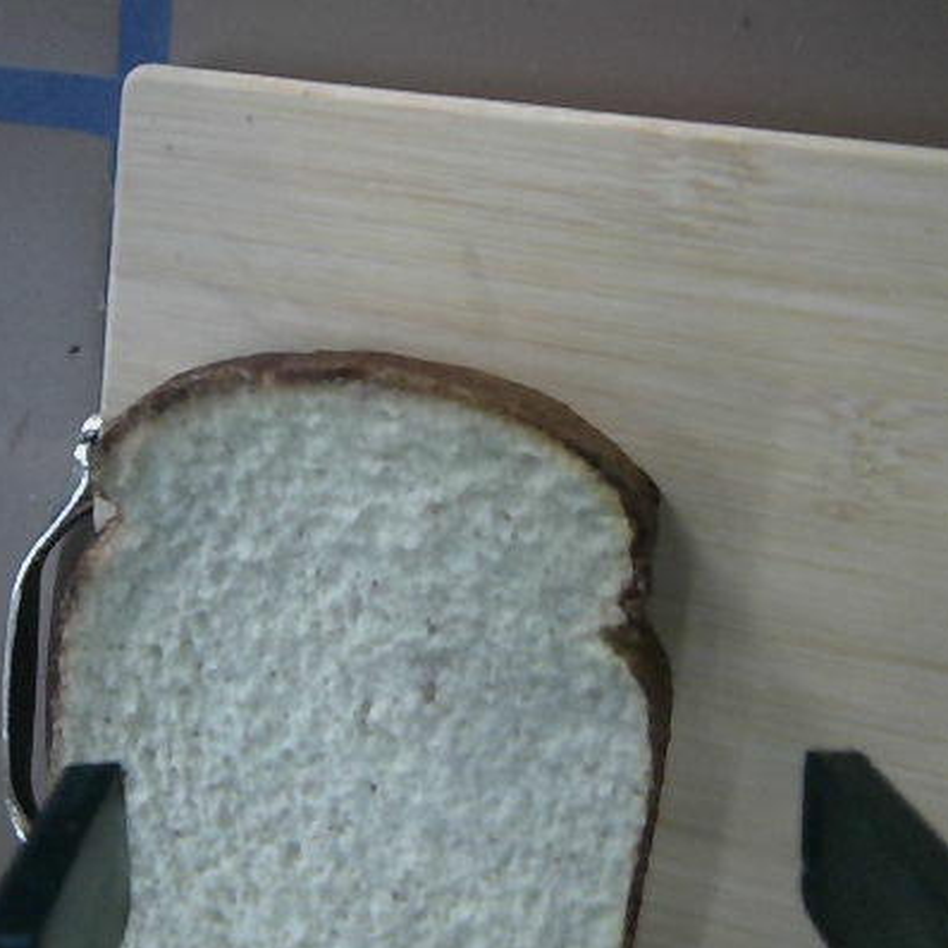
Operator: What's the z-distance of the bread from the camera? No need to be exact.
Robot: It's roughly 7 in from the lens.
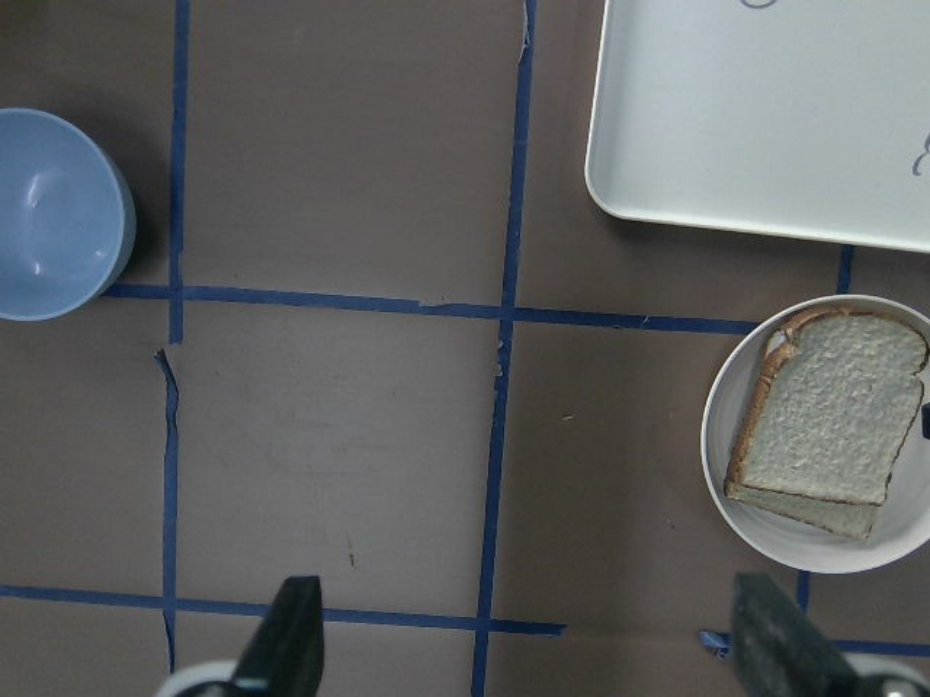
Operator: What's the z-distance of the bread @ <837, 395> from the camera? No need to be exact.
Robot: It's roughly 18 in from the lens.
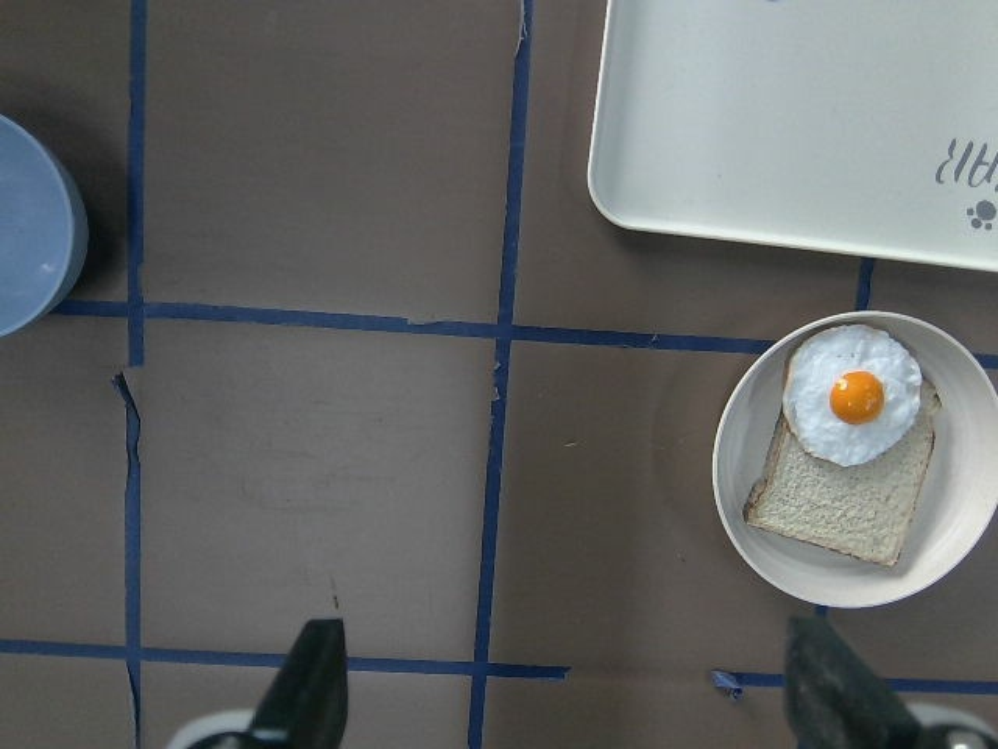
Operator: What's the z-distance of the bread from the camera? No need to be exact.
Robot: It's roughly 19 in from the lens.
